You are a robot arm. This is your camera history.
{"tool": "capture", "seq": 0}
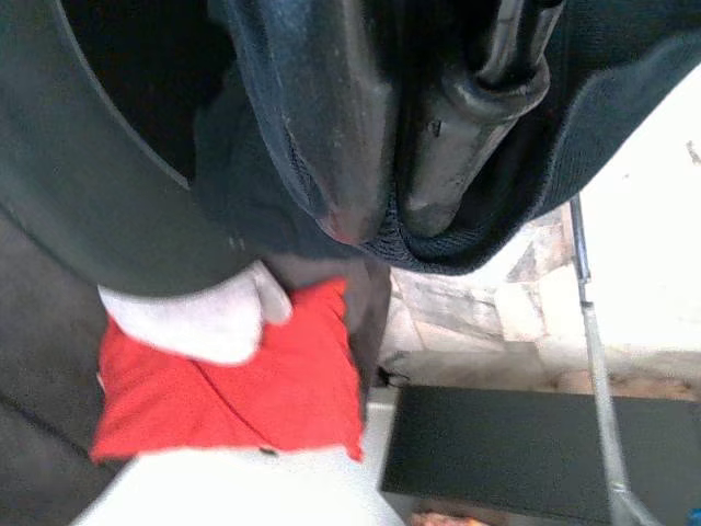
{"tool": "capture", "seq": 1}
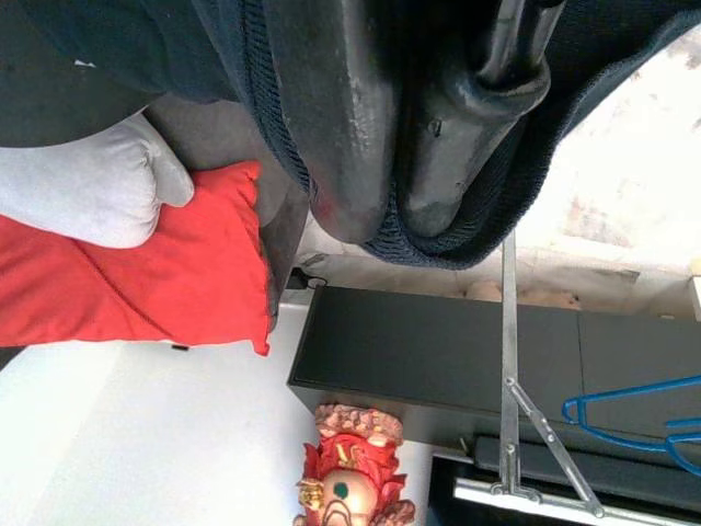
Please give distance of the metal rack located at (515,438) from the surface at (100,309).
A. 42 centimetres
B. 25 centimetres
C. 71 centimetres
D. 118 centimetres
C
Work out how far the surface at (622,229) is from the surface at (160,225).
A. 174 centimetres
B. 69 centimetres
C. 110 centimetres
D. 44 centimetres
C
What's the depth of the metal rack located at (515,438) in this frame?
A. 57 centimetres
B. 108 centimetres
A
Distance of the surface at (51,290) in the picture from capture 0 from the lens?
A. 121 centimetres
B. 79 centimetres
B
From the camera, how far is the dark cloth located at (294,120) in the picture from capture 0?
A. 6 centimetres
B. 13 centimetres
A
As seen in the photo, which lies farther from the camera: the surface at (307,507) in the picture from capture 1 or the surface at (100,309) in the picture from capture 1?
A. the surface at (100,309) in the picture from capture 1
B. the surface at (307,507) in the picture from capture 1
B
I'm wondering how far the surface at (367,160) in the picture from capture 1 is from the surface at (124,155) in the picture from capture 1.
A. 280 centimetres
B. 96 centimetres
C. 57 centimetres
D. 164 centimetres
C
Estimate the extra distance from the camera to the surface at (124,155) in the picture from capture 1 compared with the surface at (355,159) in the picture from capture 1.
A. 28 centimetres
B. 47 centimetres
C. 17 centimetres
B
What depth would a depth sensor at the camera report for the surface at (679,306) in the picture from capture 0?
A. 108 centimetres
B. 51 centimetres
A
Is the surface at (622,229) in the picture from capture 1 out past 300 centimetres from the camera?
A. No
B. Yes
A
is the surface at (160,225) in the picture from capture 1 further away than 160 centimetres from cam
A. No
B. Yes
A
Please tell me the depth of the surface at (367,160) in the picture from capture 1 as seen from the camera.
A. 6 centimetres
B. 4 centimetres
A
